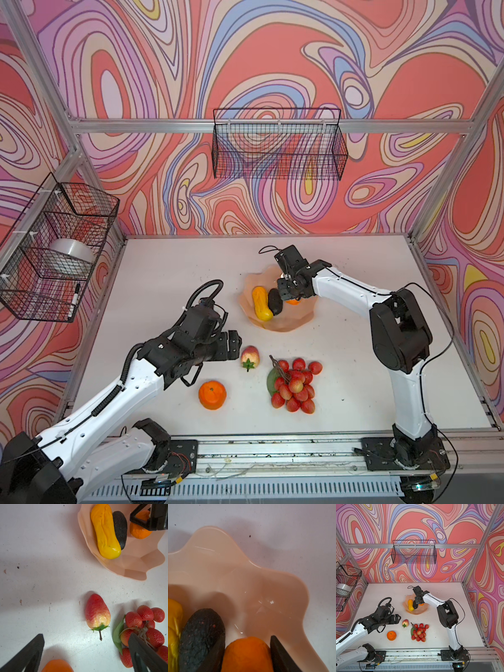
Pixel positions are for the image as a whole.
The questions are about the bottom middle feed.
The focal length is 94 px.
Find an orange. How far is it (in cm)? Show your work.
Pixel: (248, 653)
Edge pixels: (224, 654), (270, 654)
Apparent span = 270 − 224 = 46 px
True span ≈ 3.9 cm
Depth = focal length × true span / apparent span = 94 × 3.9 / 46 = 8.0 cm
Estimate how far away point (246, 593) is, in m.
0.124
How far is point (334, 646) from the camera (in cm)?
15.8
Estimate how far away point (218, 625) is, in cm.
11.0
